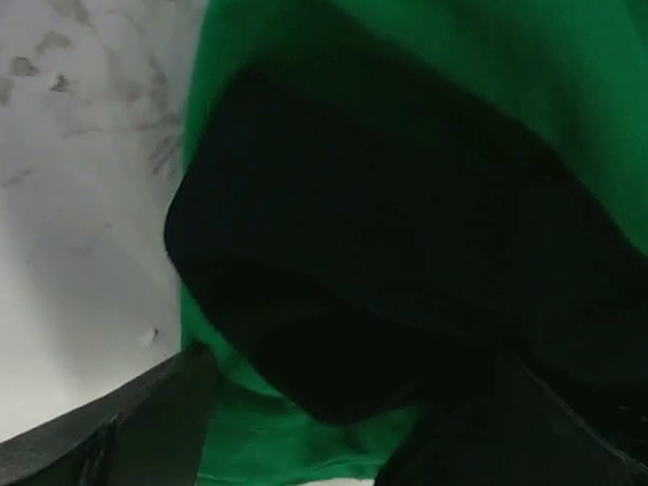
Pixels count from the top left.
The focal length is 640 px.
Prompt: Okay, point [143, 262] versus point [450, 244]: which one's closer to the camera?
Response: point [450, 244]

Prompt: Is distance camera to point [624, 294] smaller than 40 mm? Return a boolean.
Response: false

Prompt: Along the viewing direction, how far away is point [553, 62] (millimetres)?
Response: 97

